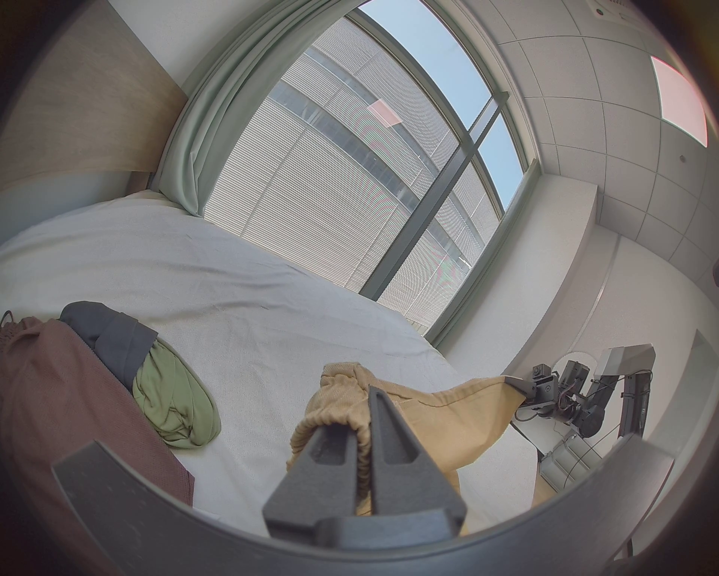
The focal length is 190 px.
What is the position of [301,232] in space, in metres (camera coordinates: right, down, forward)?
(-0.364, -0.355, 1.173)

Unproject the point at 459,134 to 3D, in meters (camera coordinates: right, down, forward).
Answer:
(0.884, -1.349, 1.307)

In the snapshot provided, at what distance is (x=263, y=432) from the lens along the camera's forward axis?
229 mm

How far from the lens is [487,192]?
170.6cm

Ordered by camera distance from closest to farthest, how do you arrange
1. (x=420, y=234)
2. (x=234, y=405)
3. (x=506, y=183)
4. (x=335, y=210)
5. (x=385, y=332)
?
(x=234, y=405)
(x=385, y=332)
(x=335, y=210)
(x=420, y=234)
(x=506, y=183)

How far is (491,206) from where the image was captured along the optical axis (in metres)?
1.83

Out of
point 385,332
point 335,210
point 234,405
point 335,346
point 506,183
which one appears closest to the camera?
point 234,405

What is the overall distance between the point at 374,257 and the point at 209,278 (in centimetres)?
123.0

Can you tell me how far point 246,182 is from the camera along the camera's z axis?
2.892 feet

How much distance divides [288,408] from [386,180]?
4.665ft

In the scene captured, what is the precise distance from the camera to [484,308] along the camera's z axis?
1860 mm

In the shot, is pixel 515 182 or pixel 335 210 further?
pixel 515 182

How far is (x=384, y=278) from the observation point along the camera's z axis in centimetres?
151.3

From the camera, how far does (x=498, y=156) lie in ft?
5.11

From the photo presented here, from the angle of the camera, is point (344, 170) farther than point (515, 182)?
No

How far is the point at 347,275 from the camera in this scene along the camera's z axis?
149.3 centimetres

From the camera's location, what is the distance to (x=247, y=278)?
1.940ft

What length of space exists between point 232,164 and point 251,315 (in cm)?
88.1

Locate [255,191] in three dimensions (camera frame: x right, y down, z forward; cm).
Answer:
(-57.1, -53.7, 92.5)

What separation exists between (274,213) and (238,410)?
3.505ft

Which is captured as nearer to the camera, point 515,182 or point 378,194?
point 378,194

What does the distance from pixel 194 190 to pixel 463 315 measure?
2.45 m

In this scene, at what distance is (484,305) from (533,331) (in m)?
0.58
